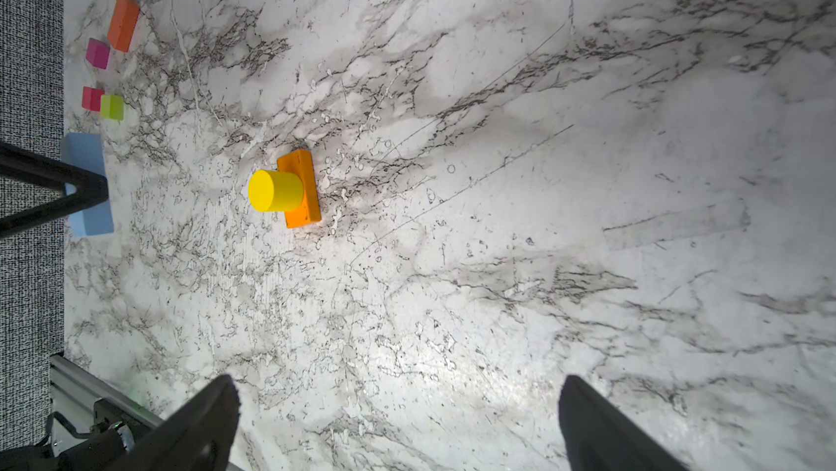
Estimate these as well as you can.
Do you know how far the fingertips are from the light blue block?
(1) 12 cm (2) 24 cm

2

Left/right offset of the yellow cylinder with respect to the end effector?
(1) right 9 cm (2) left 9 cm

2

By how much should the gripper move forward to bring its tips level with the yellow cylinder?
(1) 16 cm (2) 71 cm (3) 34 cm

1

